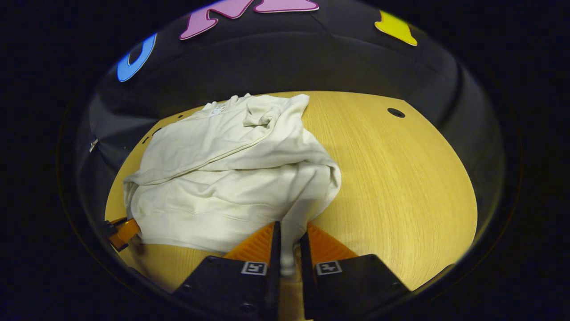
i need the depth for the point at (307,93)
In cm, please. Looks like 39.1 centimetres.
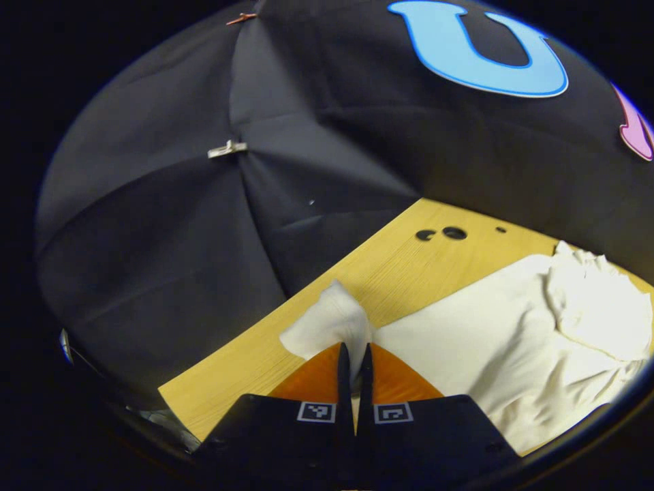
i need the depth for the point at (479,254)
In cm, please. Looks like 32.1 centimetres.
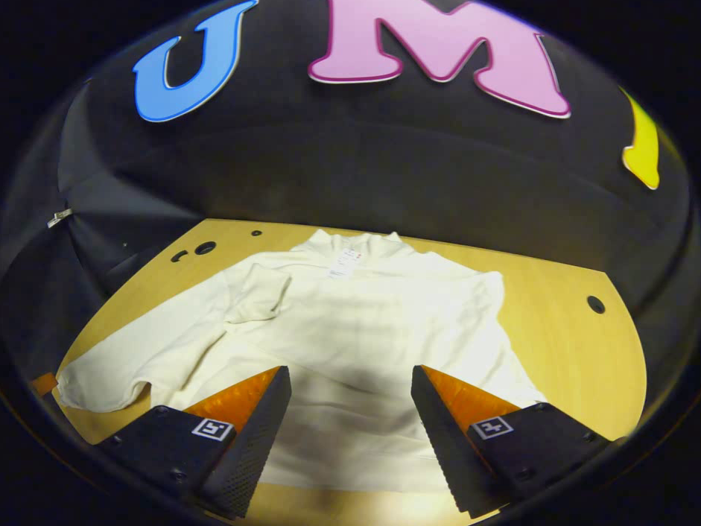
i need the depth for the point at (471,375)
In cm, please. Looks like 20.7 centimetres.
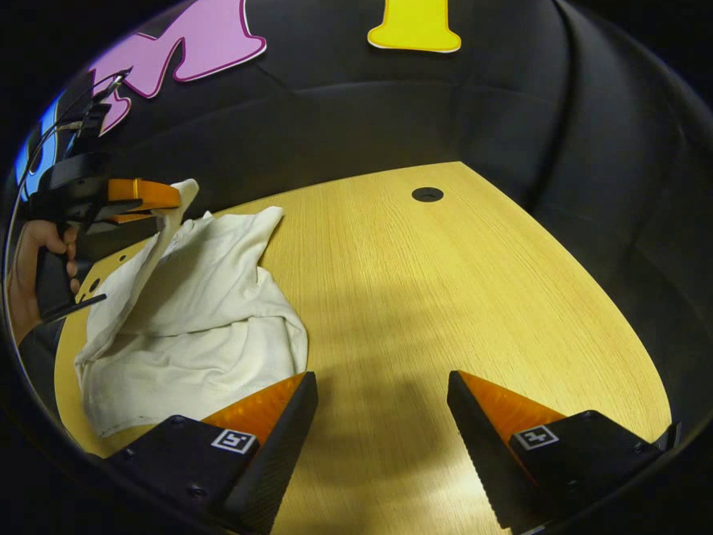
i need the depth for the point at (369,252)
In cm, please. Looks like 33.9 centimetres.
